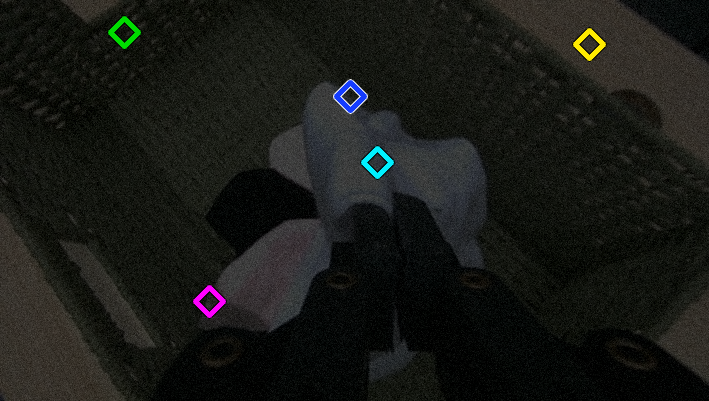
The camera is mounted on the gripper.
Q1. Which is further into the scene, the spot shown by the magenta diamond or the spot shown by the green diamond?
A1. the spot shown by the green diamond

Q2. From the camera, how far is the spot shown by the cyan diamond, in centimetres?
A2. 12.3cm

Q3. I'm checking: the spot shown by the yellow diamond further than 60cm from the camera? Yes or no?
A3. no

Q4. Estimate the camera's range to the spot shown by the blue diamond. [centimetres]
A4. 31.2cm

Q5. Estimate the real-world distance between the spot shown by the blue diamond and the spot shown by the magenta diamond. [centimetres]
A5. 19.6cm

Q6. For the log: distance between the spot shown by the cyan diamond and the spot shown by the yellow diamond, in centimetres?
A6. 30.7cm

